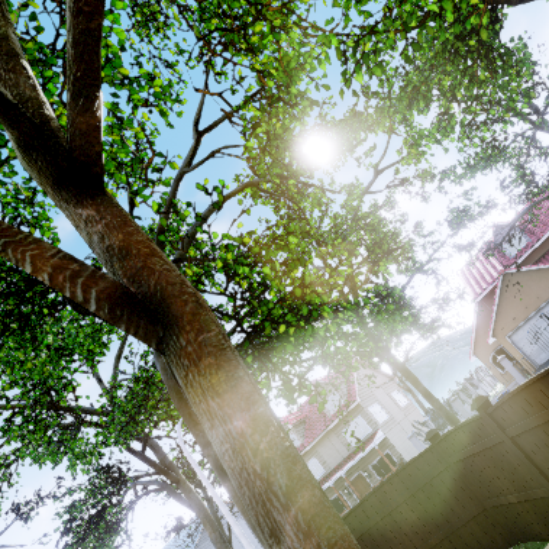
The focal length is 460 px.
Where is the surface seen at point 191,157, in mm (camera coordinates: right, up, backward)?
(-2005, 2945, -12565)

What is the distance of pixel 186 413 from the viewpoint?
10910 mm

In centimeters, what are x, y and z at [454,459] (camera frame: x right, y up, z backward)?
(350, -363, -839)

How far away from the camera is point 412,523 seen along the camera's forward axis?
901cm

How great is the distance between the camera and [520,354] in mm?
25511

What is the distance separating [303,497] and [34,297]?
468 inches

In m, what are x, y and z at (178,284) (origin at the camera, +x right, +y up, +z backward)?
(-0.67, -0.09, -3.52)

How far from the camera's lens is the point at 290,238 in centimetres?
712

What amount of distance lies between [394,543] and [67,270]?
356 inches

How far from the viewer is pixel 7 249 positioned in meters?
3.59

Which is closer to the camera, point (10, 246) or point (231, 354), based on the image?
point (231, 354)

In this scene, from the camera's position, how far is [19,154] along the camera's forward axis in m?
4.30

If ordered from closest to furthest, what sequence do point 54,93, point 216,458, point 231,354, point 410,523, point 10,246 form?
point 231,354 < point 10,246 < point 54,93 < point 410,523 < point 216,458

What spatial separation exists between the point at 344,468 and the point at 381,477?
8.52ft

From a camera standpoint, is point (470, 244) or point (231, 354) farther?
point (470, 244)

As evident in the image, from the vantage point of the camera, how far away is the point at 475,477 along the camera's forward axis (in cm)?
805

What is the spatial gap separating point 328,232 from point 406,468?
17819 mm

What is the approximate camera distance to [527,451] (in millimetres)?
6260

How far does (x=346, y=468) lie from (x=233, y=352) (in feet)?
96.4

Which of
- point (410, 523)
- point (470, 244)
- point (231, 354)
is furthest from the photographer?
point (470, 244)

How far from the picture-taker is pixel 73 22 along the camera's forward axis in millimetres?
3791

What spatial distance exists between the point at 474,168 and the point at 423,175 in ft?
9.49
